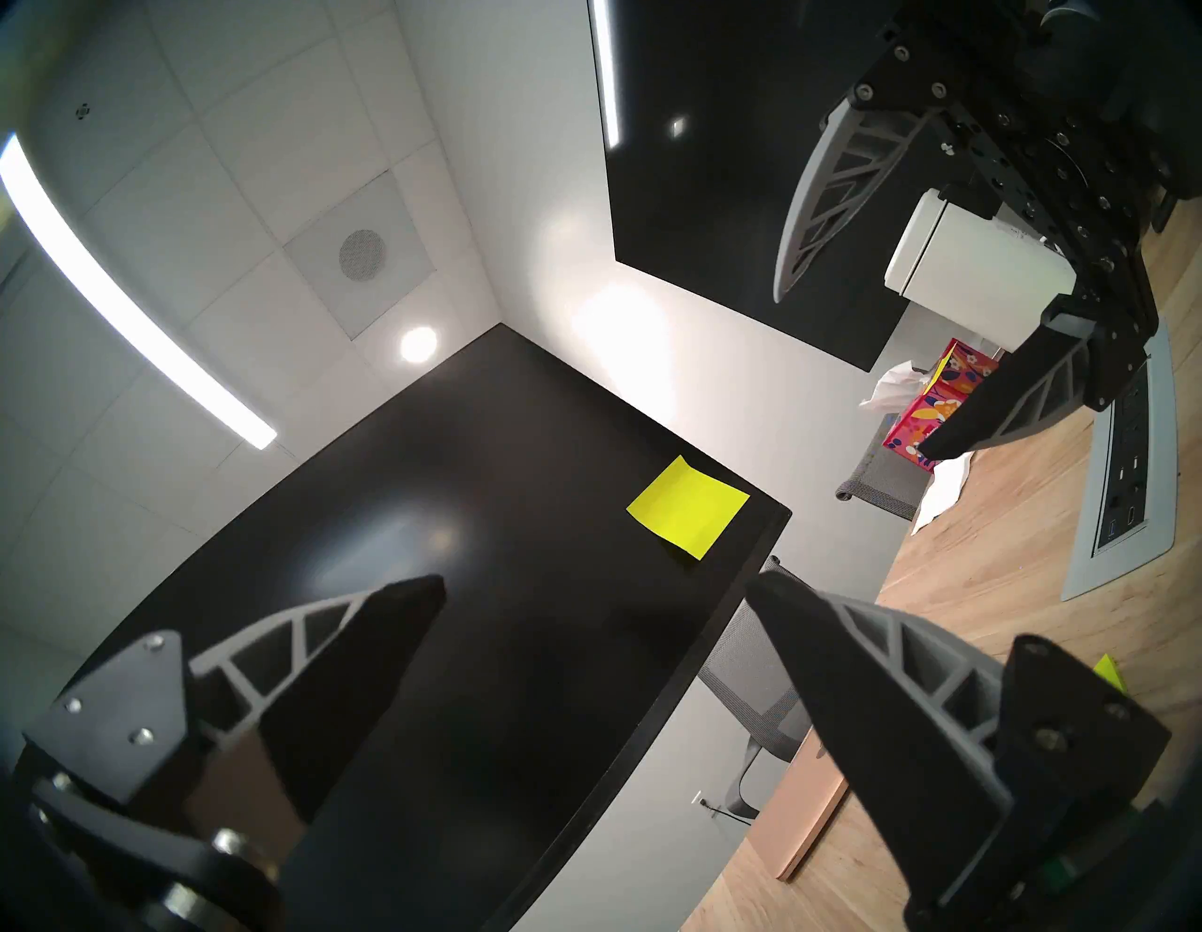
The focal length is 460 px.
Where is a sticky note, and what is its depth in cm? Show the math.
Pixel: (686, 506)
Endpoints: (655, 479), (722, 530)
Apparent span = √((722 - 655)² + (530 - 479)²) = 84 px
Actual span ≈ 7.2 cm
Distance = focal length · actual span / apparent span = 460 · 7.2 / 84 = 39.4 cm
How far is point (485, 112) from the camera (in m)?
1.654
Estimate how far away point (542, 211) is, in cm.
189.7
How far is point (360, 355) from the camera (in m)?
2.234
